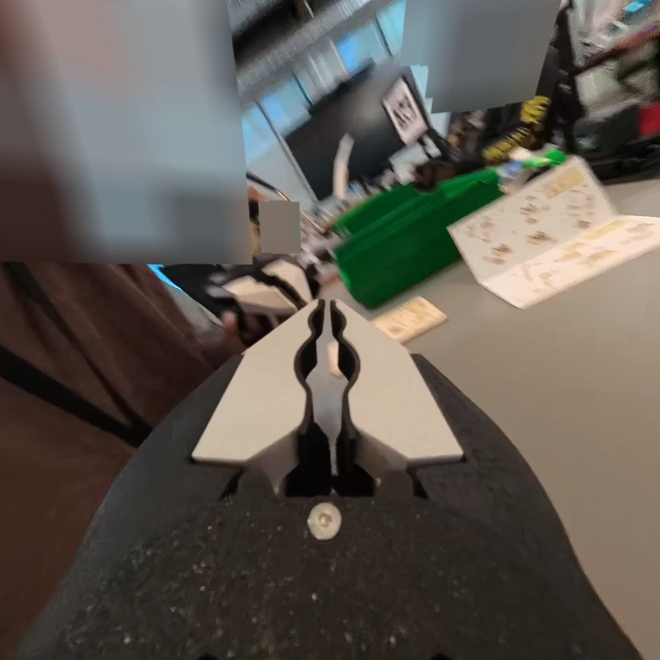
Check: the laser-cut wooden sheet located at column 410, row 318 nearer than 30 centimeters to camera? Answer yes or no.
No.
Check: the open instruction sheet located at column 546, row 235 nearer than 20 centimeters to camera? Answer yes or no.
No.
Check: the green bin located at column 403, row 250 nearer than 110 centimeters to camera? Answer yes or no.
Yes.
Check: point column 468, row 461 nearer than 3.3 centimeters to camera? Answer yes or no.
No.
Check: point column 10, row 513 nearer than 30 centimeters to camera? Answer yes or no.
Yes.
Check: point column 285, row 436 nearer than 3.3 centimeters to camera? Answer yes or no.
No.
